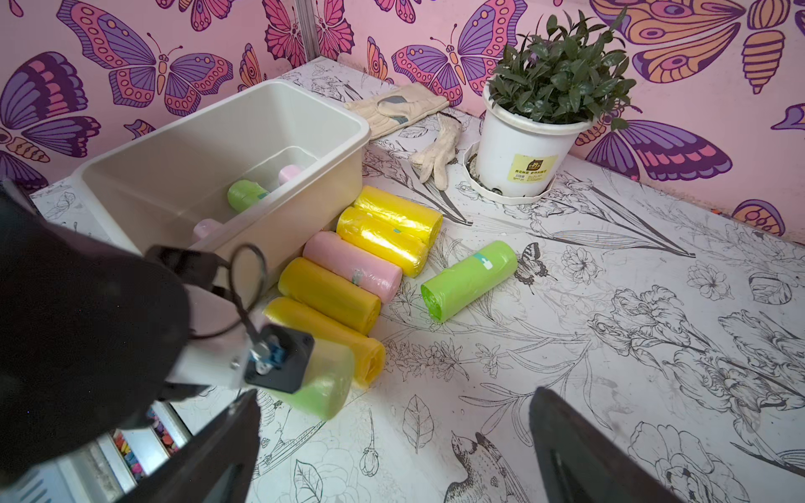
how much further does the gripper need to advance to be level with the off-white rectangular plastic storage box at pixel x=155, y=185
I need it in m. Leave out the unit. 0.304
Where's the green roll at pixel x=482, y=271 relative to the claw, left or right? right
How far left/right must the TCP travel to sit in line with the off-white rectangular plastic storage box in m? left: 0.322
Looking down the gripper's axis, how far ahead of the tips is the green roll at pixel x=482, y=271 in m? Leave out the unit. 0.249
